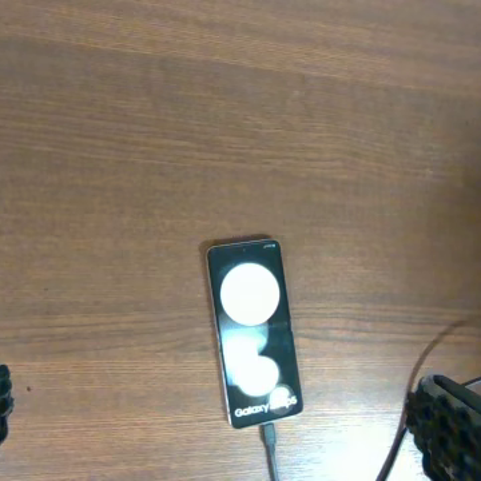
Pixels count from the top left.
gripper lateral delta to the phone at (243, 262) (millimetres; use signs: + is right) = 22
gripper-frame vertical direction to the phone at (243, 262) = down
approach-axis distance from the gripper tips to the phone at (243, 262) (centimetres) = 28.2
